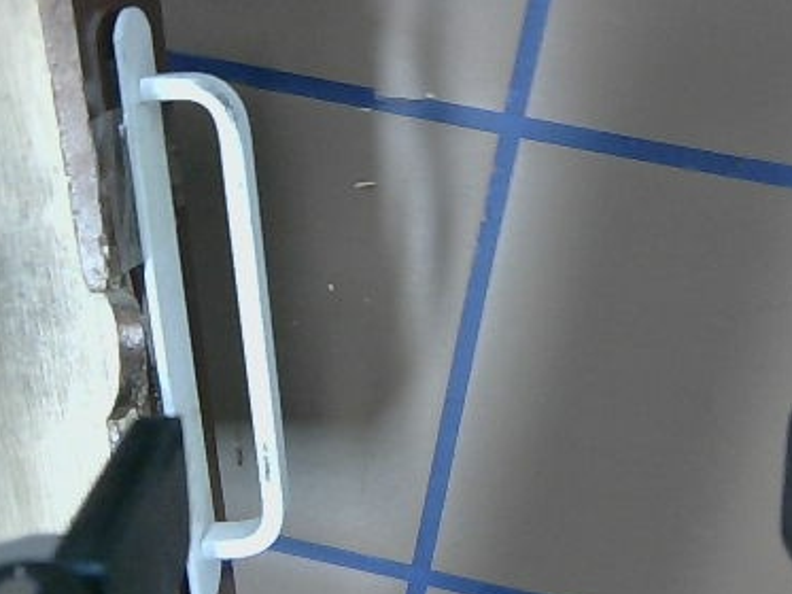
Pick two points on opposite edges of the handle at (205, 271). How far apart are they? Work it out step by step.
Physical span ~ 16.3 cm
Opposite edges: (180, 75), (242, 557)
Span in pixels = sqrt((242 - 180)**2 + (557 - 75)**2) = 486 px
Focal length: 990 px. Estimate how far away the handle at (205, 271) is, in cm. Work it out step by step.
Depth = focal length * physical span / span in pixels = 990 * 16.3 / 486 = 33.2 cm
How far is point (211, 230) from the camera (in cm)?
47.1
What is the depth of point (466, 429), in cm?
47.9
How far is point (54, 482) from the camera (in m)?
0.376
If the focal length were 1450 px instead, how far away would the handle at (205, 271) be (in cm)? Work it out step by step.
Depth = focal length * physical span / span in pixels = 1450 * 16.3 / 486 = 48.6 cm
